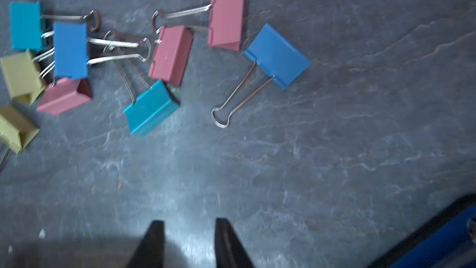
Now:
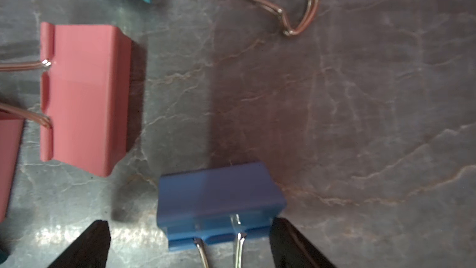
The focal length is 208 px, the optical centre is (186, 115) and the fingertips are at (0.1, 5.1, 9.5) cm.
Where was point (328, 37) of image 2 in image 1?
out of view
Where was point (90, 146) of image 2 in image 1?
[231, 34]
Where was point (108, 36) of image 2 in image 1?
out of view
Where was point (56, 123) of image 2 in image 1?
[214, 29]
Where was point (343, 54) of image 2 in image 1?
out of view
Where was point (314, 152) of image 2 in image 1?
[339, 43]
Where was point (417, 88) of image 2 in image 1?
[397, 5]
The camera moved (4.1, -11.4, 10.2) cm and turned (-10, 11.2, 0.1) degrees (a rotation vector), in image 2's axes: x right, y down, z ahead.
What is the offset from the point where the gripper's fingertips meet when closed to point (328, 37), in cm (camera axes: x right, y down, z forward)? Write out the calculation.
In image 1: out of view, so can't triangulate
Depth ≈ 9.5 cm
Right of the camera ≈ 6.4 cm
Down from the camera ≈ -3.3 cm
From the fingertips = (right, down, depth) − fingertips = (6.4, -3.3, 9.5) − (0.1, 5.1, 9.5) = (6.3, -8.4, 0.0) cm
If I closed now, would that point be between the fingertips? no
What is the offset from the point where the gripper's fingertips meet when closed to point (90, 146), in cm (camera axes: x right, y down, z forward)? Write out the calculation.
In image 1: (231, 34)
Lens distortion: small, but non-square pixels can throw off triangulation
Depth ≈ 8.2 cm
Right of the camera = (x − centre x) × depth ÷ focal length = (90 − 186) × 8.2 ÷ 208 = -3.8 cm
Down from the camera = (y − centre y) × depth ÷ focal length = (146 − 115) × 8.2 ÷ 208 = 1.2 cm
From the fingertips = (right, down, depth) − fingertips = (-3.8, 1.2, 8.2) − (0.1, 5.1, 9.5) = (-3.9, -3.9, -1.3) cm
If I closed now, would that point be between the fingertips? no
